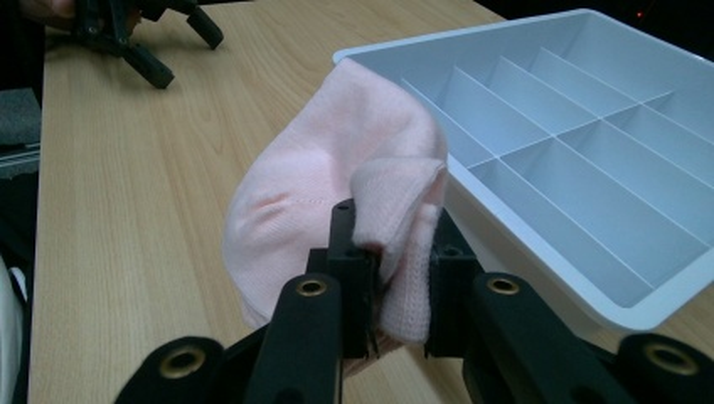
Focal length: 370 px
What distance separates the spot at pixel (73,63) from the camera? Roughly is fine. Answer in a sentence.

Its depth is about 0.38 m.

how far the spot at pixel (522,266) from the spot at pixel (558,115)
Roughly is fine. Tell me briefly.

About 0.20 m, straight-line.

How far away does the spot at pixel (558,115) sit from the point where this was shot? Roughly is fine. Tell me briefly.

Maybe 0.32 m.

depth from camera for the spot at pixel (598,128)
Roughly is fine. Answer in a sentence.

I'd say 0.29 m.

